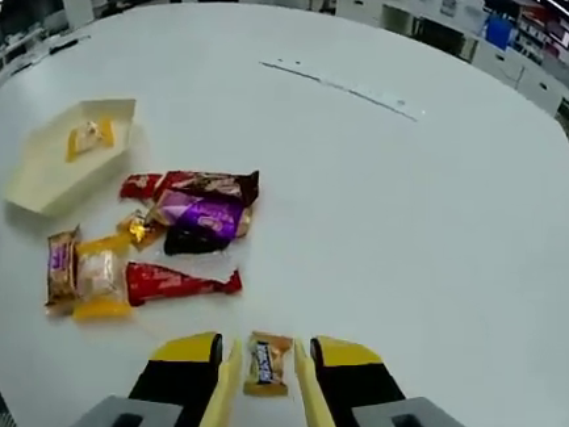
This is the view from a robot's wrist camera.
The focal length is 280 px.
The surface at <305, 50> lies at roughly 52.2 cm from the camera.
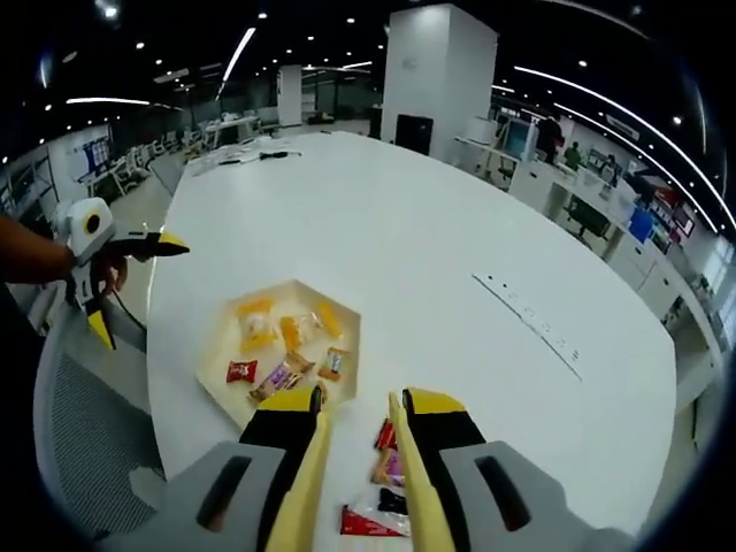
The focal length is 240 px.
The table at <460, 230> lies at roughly 55.6 cm from the camera.
